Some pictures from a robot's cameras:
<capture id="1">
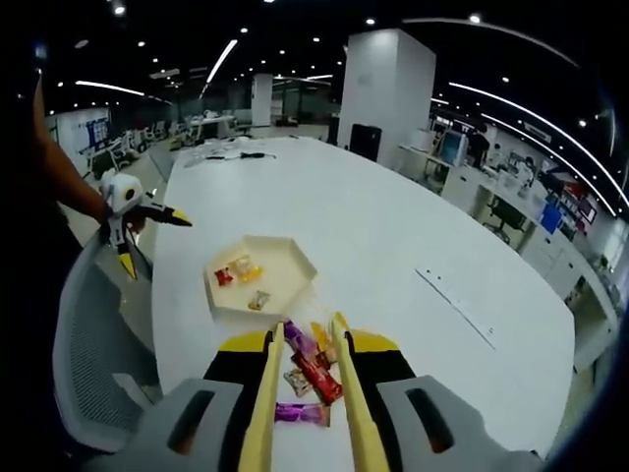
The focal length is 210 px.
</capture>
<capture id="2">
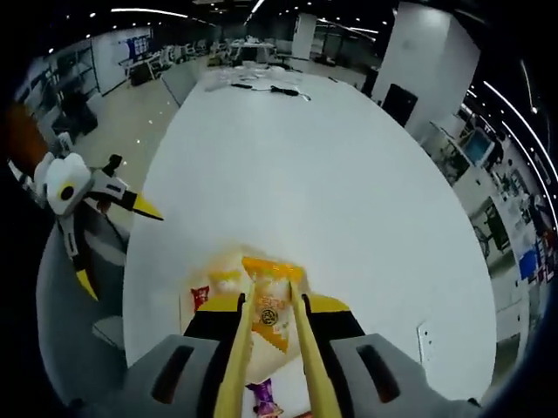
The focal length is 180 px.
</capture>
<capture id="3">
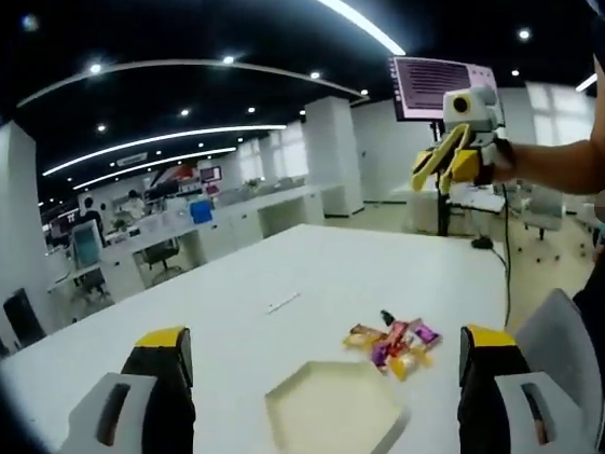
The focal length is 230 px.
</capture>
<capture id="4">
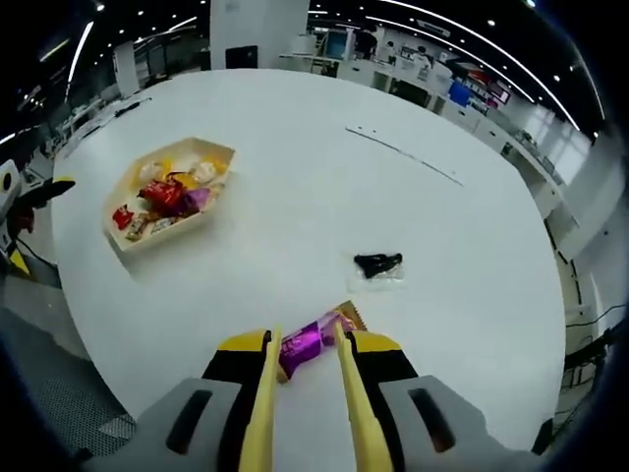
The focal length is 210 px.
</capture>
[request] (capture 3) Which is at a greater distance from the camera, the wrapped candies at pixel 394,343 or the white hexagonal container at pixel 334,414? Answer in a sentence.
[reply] Of the wrapped candies at pixel 394,343 and the white hexagonal container at pixel 334,414, the one farther from the camera is the wrapped candies.
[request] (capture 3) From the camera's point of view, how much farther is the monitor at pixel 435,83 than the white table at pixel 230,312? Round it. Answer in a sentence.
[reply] The depth gap between the white table at pixel 230,312 and the farther monitor at pixel 435,83 is 5 inches.
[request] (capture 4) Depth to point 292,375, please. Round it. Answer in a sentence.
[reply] Looking through the camera, point 292,375 is about 5 inches away.
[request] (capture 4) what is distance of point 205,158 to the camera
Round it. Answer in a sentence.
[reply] The camera is separated from point 205,158 by 11 inches.
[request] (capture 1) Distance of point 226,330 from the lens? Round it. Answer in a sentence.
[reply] The camera is separated from point 226,330 by 12 inches.
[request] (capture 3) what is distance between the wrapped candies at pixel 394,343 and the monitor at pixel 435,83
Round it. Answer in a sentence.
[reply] The straight-line distance between the wrapped candies at pixel 394,343 and the monitor at pixel 435,83 is 42 inches.
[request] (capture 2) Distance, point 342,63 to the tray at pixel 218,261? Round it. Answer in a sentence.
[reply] The direct distance between point 342,63 and the tray at pixel 218,261 works out to 251 inches.
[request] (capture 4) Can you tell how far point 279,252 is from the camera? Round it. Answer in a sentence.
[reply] Point 279,252 lies at roughly 8 inches from the camera.
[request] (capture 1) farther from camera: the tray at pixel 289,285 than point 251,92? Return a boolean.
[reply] False
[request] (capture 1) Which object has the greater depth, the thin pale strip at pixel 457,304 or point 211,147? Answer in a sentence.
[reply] Comparing point 211,147 and the thin pale strip at pixel 457,304, the more distant object is point 211,147.
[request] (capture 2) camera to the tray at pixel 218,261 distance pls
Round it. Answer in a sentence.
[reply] The z-distance from the camera to the tray at pixel 218,261 is 11 inches.
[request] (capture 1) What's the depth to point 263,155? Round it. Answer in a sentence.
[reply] Point 263,155 lies at roughly 44 inches from the camera.
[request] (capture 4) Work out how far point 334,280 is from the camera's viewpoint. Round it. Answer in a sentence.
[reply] Point 334,280 is at a depth of 8 inches.
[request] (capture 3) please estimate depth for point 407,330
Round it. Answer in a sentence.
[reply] The distance from the camera to point 407,330 is 17 inches.
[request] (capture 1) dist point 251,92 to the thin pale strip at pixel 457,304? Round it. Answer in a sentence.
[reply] The distance of point 251,92 from the thin pale strip at pixel 457,304 is about 266 inches.
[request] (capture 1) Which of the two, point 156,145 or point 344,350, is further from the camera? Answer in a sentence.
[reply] Of point 156,145 and point 344,350, the one with the larger depth is point 156,145.
